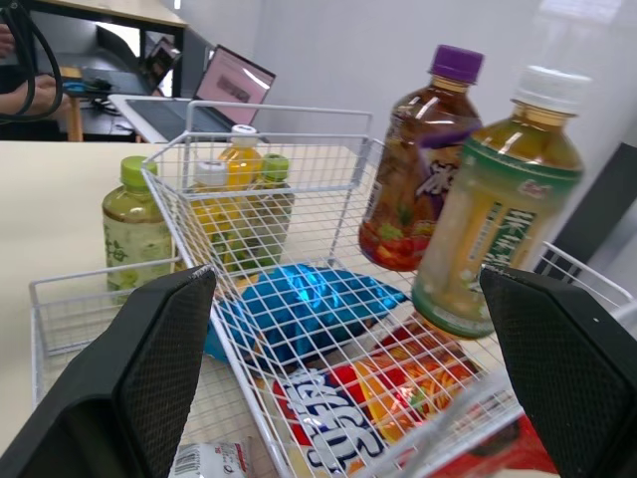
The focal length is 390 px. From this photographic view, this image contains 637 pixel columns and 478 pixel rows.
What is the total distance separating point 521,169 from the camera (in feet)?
0.59

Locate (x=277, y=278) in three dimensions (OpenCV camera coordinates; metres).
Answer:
(-0.034, 0.030, 0.307)

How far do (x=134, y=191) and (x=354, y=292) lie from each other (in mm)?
203

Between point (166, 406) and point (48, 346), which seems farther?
point (48, 346)

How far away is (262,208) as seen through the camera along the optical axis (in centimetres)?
38.8

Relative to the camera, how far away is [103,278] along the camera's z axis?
402 millimetres

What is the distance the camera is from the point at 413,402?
244mm

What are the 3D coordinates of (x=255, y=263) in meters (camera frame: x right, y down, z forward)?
(-0.070, 0.025, 0.418)

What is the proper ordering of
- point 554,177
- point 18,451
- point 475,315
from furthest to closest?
1. point 475,315
2. point 554,177
3. point 18,451

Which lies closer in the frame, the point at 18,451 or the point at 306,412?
the point at 18,451

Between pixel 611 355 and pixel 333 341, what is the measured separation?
231mm

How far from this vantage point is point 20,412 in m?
0.28

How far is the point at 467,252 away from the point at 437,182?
0.06 meters

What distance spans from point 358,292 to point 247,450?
0.14 m

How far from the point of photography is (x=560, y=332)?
0.233 feet

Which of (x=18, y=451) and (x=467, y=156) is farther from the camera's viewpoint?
(x=467, y=156)

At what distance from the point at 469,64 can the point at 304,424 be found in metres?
0.23

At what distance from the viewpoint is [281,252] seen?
1.467 ft

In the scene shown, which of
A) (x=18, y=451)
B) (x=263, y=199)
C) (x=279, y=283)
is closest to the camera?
(x=18, y=451)

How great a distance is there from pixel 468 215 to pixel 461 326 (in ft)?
0.22

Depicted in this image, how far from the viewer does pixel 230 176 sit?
1.197ft

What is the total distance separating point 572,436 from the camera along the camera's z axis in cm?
6.9

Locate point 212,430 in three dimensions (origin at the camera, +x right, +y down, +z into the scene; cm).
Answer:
(-8.2, 14.4, 29.2)
